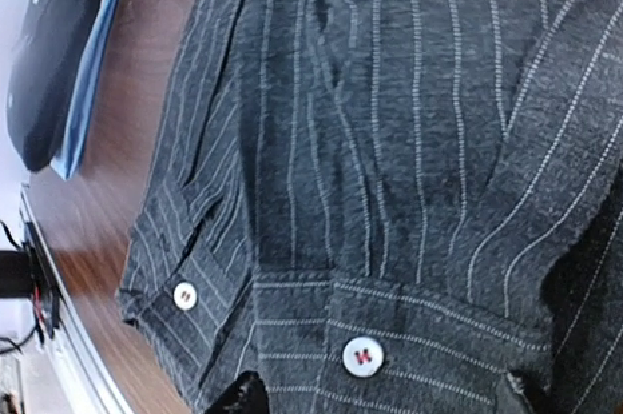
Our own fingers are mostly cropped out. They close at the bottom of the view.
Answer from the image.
sideways alignment to the shirt at (475, 39) - 24 millimetres to the right
the shirt at (475, 39) depth value - 112 millimetres
gripper line to the shirt at (475, 39), vertical (wrist cam) - 69 millimetres up
